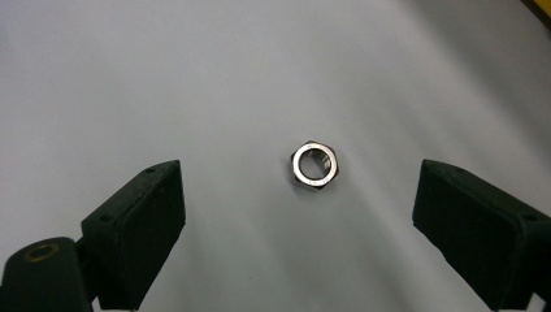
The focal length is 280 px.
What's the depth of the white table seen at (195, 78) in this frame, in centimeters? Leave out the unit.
15.2
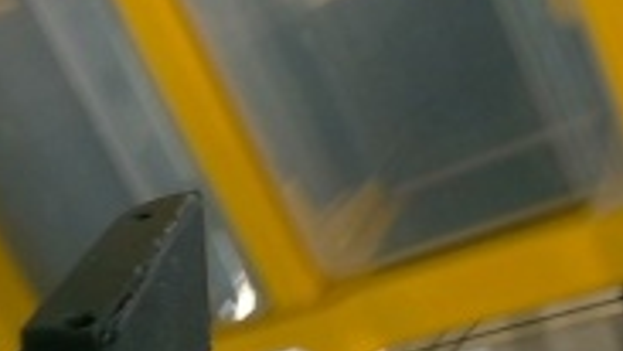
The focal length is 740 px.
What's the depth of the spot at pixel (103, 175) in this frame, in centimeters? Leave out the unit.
20.7
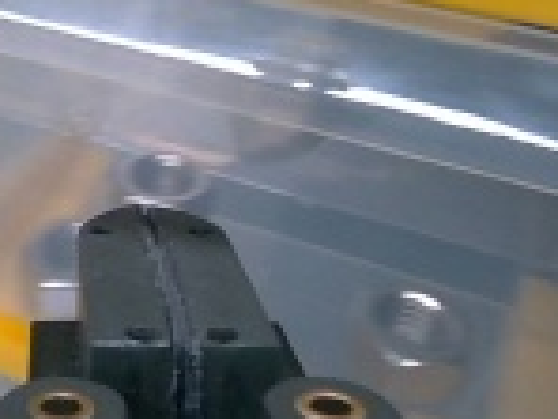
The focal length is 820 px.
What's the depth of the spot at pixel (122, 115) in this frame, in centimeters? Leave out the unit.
10.7
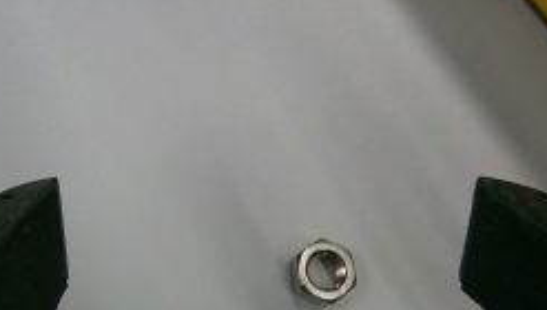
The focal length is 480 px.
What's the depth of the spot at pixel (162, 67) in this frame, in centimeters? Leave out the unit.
20.3
